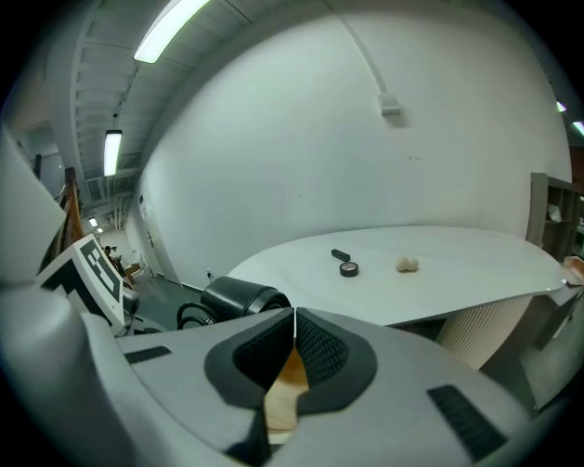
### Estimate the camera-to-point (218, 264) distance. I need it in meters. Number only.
1.276

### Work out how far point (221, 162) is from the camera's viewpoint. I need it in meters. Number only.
0.917

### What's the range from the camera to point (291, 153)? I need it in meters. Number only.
0.710

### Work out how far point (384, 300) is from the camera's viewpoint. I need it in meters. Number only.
0.225

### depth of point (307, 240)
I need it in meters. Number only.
0.689

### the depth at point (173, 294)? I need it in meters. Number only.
1.858

